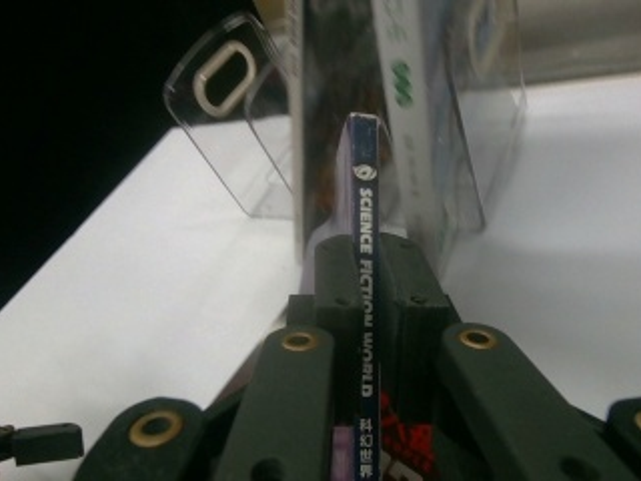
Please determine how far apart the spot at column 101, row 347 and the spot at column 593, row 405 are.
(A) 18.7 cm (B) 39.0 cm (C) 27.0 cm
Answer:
B
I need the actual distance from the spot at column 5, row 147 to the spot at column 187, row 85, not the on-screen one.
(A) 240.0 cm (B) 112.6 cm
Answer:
B
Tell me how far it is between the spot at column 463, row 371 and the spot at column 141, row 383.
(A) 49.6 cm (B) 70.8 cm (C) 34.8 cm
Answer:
C
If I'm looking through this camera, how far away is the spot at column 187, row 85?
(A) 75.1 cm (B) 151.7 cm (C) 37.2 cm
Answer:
C
